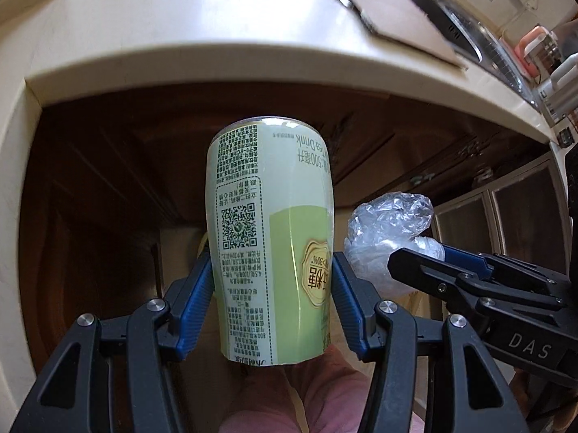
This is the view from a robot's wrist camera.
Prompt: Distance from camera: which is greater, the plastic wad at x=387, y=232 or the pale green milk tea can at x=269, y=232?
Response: Probably the plastic wad.

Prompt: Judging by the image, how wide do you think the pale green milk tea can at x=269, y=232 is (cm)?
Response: Maybe 5.2 centimeters.

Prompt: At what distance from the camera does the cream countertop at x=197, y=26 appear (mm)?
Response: I'd estimate 148 millimeters.

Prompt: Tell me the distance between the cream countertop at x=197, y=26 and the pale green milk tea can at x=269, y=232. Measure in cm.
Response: My estimate is 15.9 centimeters.

